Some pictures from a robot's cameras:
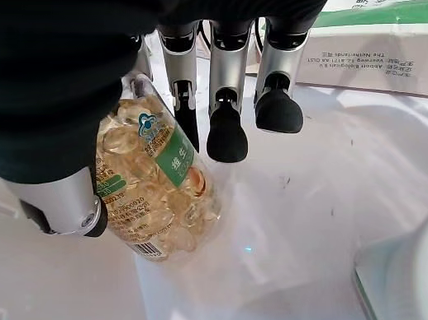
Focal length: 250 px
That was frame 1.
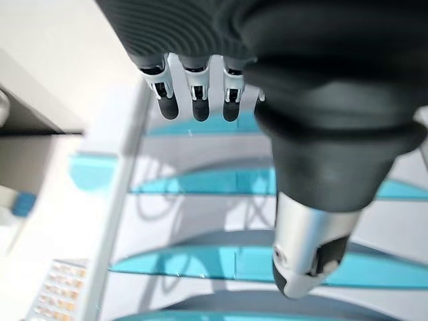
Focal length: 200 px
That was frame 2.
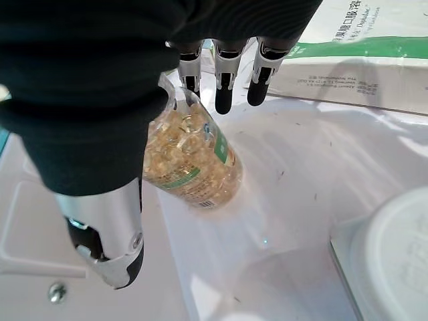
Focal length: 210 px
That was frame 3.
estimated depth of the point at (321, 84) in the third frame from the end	150mm
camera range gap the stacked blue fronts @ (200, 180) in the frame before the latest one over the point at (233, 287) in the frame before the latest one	68mm
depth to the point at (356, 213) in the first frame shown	110mm
